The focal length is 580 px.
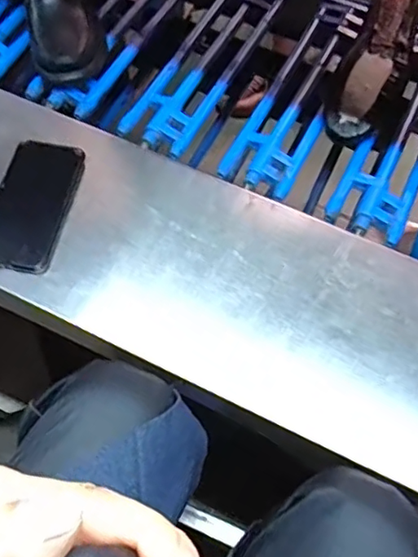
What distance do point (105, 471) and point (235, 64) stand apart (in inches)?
23.46

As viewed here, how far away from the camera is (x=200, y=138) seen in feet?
3.345

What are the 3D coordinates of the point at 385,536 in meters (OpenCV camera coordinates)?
(0.137, 0.200, 0.444)

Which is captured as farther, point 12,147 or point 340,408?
point 12,147

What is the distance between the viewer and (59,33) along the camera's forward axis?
0.760m

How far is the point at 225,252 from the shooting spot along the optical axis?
24.31 inches

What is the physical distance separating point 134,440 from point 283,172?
1.299ft

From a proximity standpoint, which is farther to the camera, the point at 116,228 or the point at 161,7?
the point at 161,7

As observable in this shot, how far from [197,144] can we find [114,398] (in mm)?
615

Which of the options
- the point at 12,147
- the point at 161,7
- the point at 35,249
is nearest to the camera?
the point at 35,249

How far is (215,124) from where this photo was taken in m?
1.034

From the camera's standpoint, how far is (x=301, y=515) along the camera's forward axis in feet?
1.553

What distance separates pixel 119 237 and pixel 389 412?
0.326 meters

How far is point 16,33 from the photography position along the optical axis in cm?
83.7

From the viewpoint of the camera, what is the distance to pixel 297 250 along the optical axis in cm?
62.4

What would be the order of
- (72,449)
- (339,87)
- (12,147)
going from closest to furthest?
(72,449), (12,147), (339,87)

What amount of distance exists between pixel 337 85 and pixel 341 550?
56.6cm

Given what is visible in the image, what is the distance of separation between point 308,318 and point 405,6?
465 mm

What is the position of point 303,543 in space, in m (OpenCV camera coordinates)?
(0.075, 0.210, 0.455)

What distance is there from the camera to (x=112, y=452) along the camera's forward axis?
18.87 inches

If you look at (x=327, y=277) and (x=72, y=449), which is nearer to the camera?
(x=72, y=449)

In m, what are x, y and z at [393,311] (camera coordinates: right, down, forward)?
(0.189, 0.034, 0.592)

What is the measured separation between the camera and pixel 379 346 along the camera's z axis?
0.573 meters
